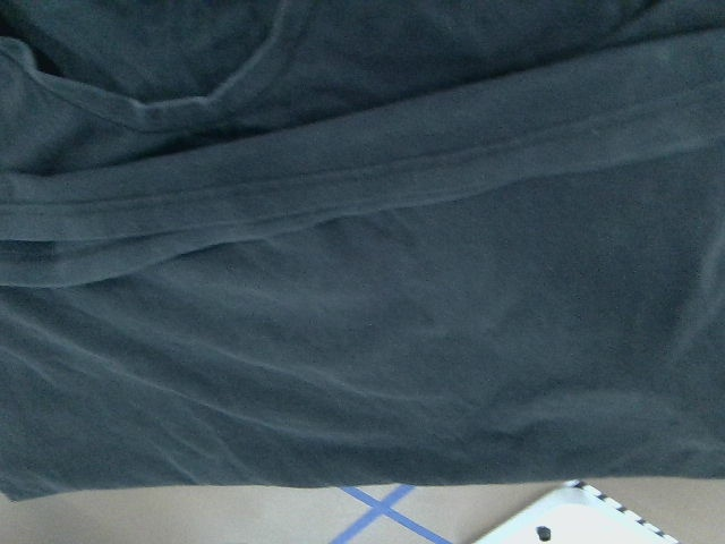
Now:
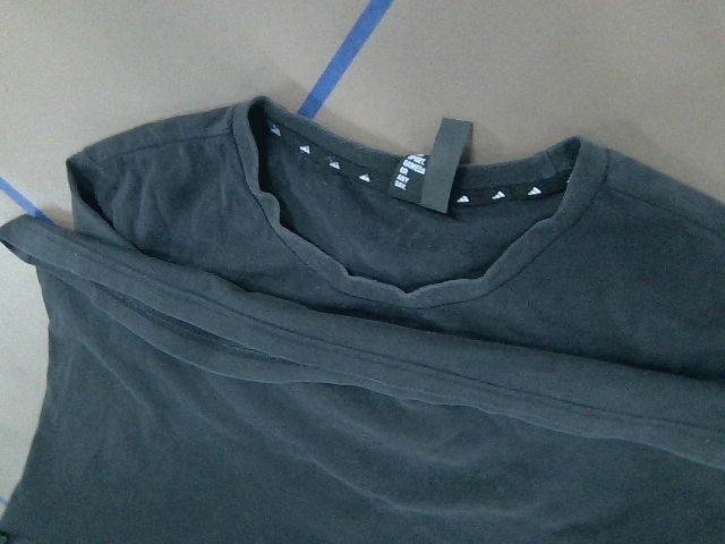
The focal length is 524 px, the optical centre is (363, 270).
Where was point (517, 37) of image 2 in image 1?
out of view
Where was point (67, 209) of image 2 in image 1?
out of view
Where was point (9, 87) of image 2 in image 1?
out of view
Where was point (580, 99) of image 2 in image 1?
out of view
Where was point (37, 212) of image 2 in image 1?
out of view
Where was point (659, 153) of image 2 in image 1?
out of view
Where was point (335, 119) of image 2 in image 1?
out of view
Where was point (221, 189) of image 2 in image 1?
out of view
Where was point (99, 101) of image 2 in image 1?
out of view
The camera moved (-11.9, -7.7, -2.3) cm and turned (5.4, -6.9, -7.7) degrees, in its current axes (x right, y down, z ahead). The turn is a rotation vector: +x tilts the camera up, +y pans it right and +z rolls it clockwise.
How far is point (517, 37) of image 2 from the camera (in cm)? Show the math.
Match in image 1: out of view, so can't triangulate
Depth ≈ 26.1 cm
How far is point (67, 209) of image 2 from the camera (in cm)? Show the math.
Match in image 1: out of view, so can't triangulate
Depth ≈ 39.2 cm
